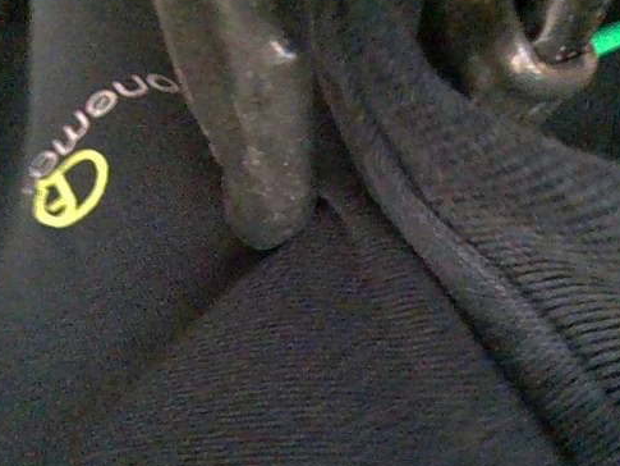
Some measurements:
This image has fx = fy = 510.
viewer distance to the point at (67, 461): 8.0 cm
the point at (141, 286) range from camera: 10.3 cm
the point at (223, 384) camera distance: 7.5 cm
